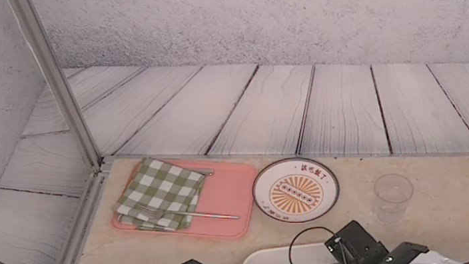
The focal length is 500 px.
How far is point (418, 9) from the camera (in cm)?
98.2
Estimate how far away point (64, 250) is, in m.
1.120
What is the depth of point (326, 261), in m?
1.020
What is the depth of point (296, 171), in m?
1.199
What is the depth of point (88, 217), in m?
1.152
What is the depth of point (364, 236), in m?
0.746
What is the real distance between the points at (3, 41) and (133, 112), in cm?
30.5
